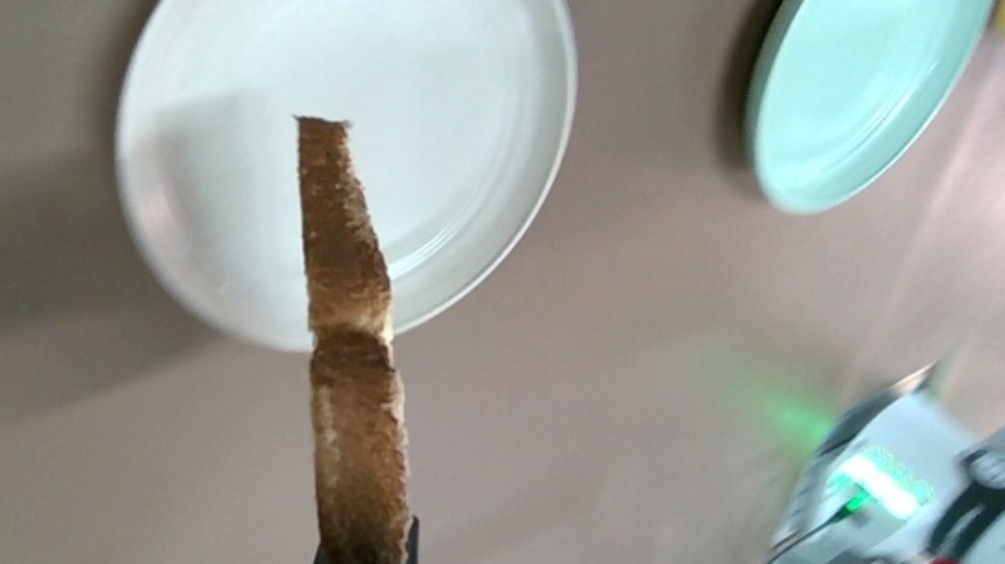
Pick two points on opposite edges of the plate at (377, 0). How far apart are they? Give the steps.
Physical size ≈ 19.7 cm
Edges: (116, 148), (575, 67)
Size in pixels = sqrt((575 - 116)^2 + (148 - 67)^2) = 466 px
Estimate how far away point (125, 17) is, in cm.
24.9
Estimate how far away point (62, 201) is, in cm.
27.0
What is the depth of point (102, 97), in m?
0.258
